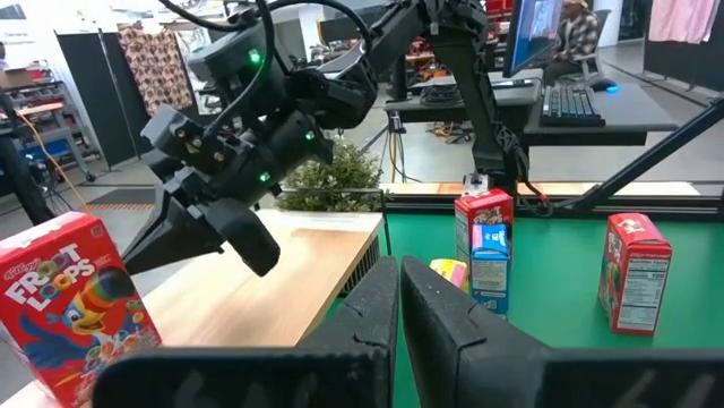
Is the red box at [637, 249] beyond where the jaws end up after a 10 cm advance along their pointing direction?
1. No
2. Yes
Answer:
2. Yes
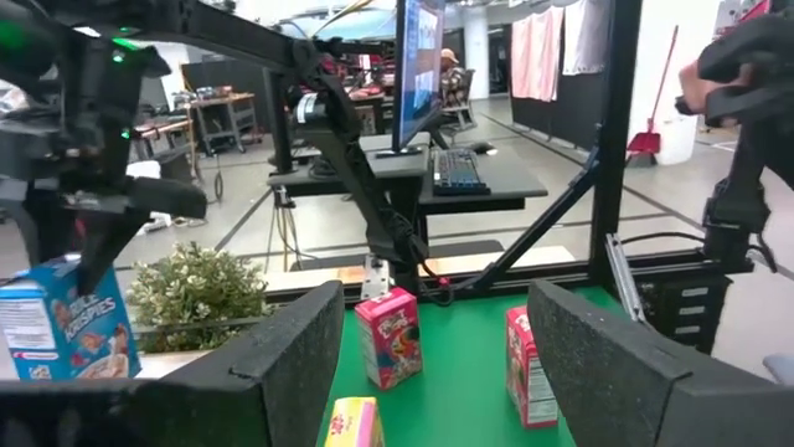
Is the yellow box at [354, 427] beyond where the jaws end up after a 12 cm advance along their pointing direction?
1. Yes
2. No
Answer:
1. Yes
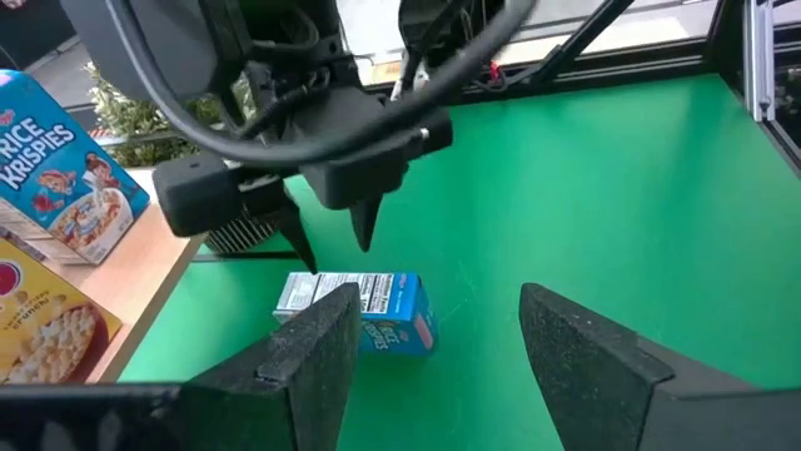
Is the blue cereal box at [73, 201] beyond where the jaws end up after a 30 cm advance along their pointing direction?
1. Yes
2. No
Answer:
2. No
